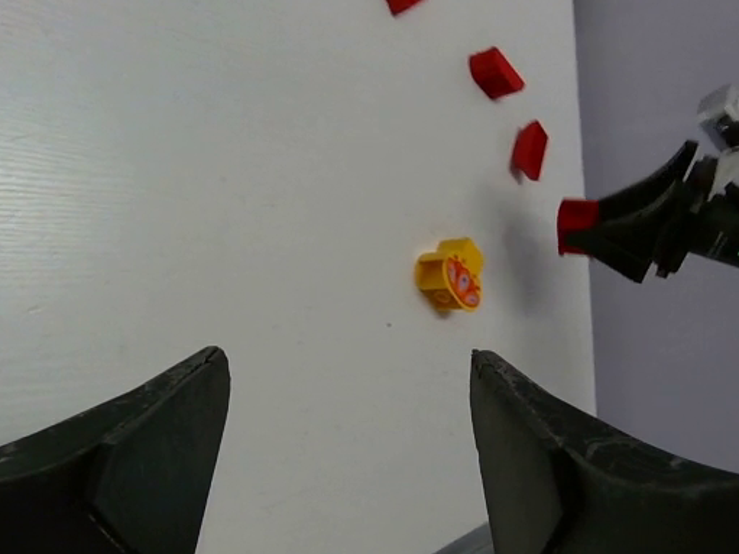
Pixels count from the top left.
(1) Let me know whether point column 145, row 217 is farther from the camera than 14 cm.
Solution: yes
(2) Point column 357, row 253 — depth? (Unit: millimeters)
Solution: 446 mm
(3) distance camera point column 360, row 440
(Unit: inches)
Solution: 17.1 in
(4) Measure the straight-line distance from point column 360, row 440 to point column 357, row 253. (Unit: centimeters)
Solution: 14.4 cm
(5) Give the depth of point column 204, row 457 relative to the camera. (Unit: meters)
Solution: 0.127 m
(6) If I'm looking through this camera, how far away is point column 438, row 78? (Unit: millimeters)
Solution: 542 mm
